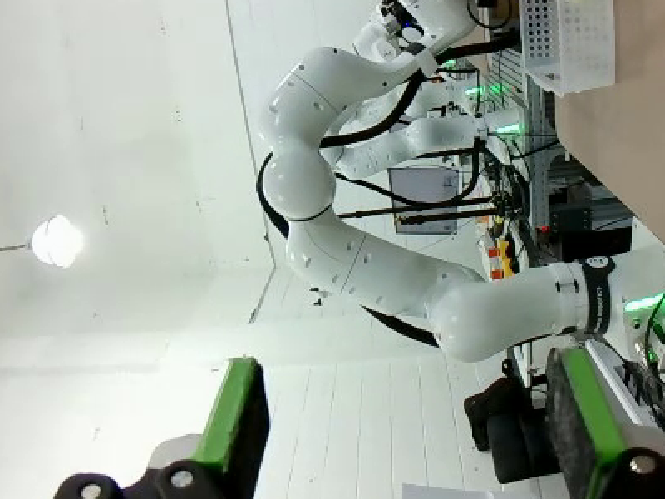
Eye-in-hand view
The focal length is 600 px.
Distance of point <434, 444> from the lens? Close to 3.075 m.
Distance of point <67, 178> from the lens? Close to 4.429 m.
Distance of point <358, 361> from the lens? Close to 3.751 m.
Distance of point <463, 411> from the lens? Close to 3.271 m.
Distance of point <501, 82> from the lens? Close to 2.164 m.
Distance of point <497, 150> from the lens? Close to 2.274 m.
